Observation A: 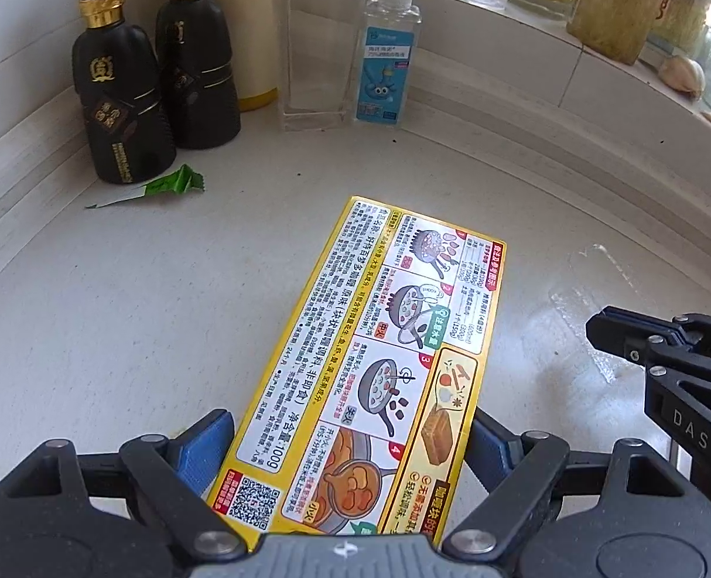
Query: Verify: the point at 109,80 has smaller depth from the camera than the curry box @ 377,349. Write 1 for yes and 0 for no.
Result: 0
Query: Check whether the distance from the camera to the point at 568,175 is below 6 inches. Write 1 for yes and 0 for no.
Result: 0
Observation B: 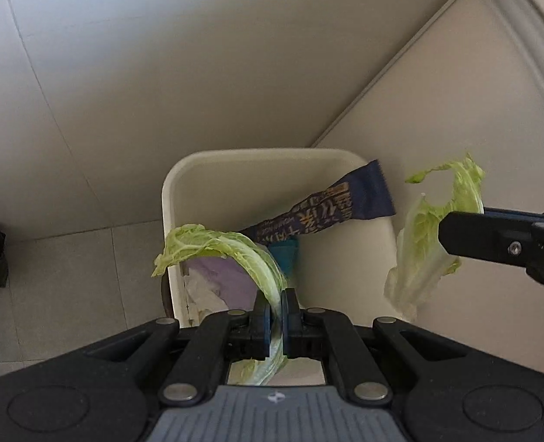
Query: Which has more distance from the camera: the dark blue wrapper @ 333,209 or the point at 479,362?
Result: the dark blue wrapper @ 333,209
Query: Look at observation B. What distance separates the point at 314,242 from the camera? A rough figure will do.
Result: about 15 inches
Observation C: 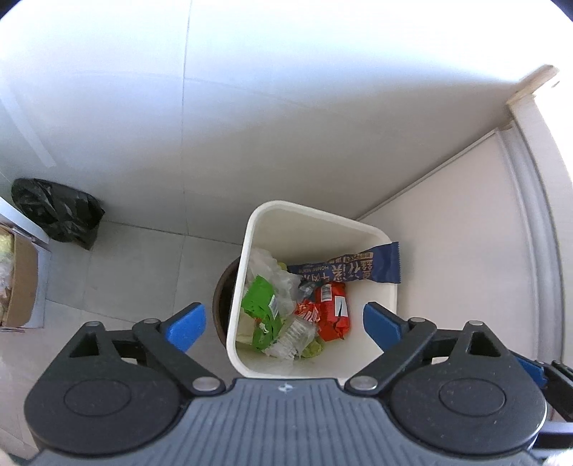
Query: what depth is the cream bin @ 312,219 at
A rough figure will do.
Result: about 12 inches
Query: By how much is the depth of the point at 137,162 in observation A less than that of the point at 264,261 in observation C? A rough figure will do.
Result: 4 inches
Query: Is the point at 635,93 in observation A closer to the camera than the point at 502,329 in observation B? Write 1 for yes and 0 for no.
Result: 0
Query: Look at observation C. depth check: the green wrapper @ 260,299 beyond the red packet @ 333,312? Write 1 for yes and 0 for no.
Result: 0
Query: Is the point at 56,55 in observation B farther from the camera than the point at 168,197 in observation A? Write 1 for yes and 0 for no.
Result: 0
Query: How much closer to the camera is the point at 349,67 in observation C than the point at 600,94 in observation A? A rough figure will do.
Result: 3 inches
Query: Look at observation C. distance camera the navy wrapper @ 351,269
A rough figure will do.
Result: about 14 inches
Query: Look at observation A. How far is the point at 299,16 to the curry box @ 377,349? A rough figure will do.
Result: about 11 inches
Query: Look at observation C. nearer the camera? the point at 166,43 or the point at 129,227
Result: the point at 166,43
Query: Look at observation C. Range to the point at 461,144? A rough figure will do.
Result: about 10 inches
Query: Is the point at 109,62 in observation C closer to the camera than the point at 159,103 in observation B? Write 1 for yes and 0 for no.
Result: 1
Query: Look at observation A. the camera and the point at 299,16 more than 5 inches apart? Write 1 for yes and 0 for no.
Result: 1
